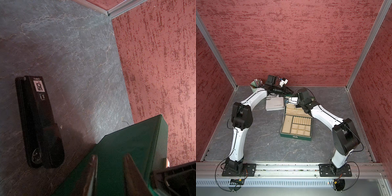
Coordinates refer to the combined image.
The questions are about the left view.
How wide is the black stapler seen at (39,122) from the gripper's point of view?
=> ~5.7 cm
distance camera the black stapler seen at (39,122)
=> ~17.1 cm
